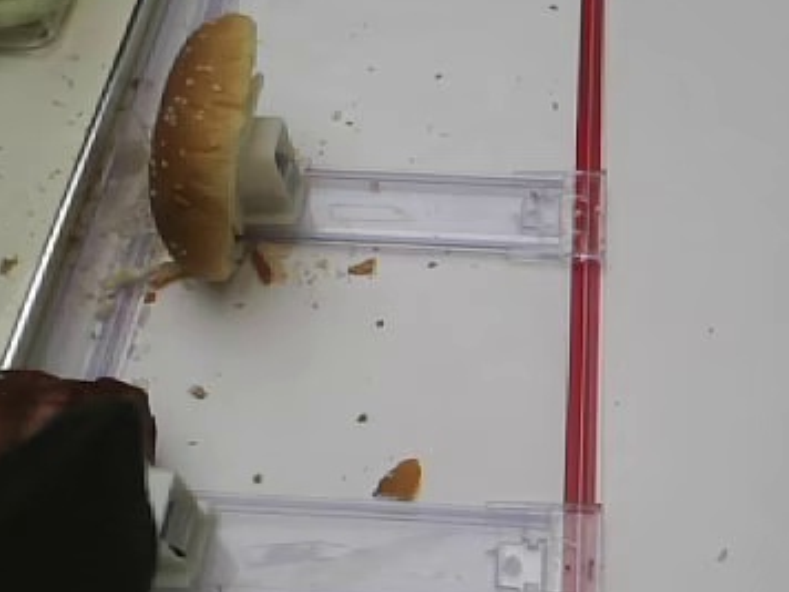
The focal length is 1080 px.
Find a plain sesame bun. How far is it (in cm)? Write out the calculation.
Location: (209, 89)
Endpoints: (186, 273), (216, 20)
Apparent size = √((216 - 186)² + (273 - 20)²) = 255 px
Physical size ≈ 8.5 cm
Depth = focal length × physical size / apparent size = 1080 × 8.5 / 255 = 36.0 cm
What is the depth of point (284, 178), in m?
0.39
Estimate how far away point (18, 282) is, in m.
0.39
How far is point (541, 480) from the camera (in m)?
0.35
